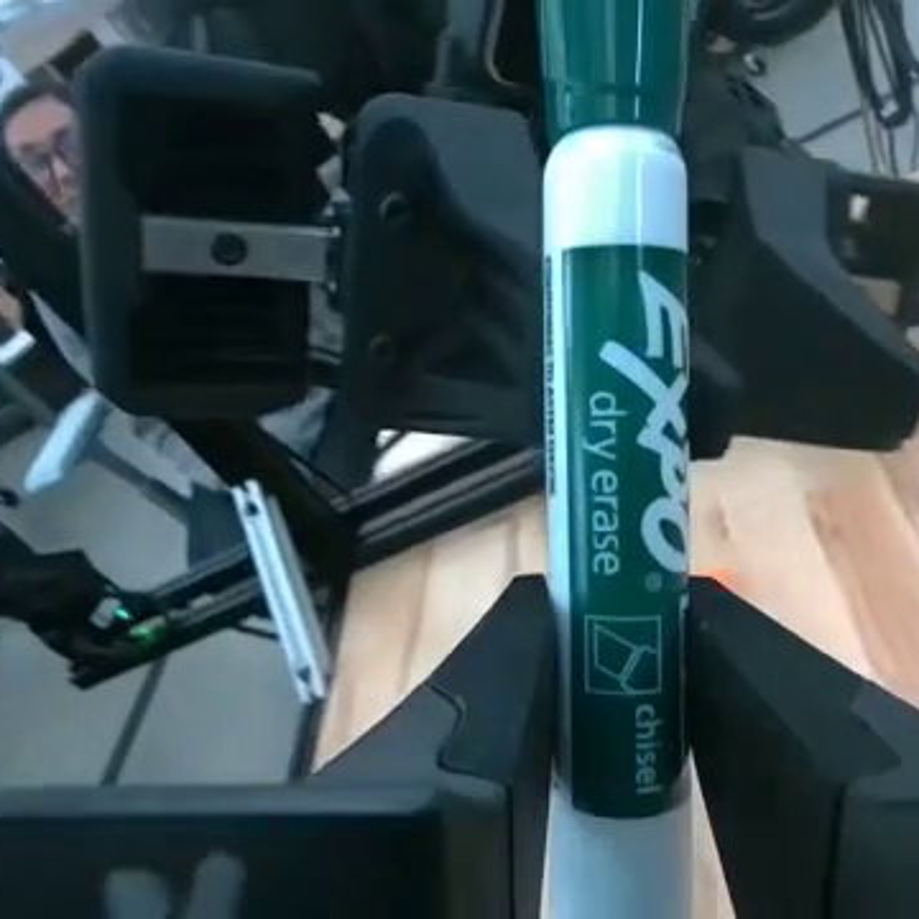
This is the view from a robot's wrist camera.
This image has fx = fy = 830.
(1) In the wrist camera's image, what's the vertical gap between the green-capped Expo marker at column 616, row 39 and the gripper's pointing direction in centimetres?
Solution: up by 6.8
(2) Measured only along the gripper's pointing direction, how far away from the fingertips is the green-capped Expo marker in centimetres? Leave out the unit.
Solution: 0.5
